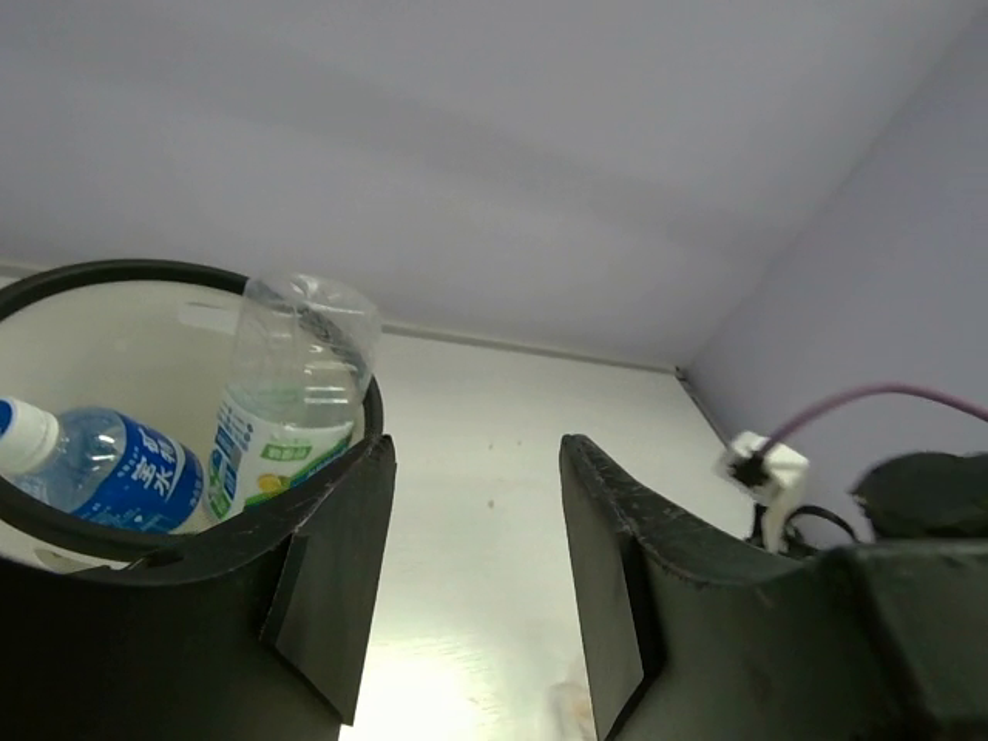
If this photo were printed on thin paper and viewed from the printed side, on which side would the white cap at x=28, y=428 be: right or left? left
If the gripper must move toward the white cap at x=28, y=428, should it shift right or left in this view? left
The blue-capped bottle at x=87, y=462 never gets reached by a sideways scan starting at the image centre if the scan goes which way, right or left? right
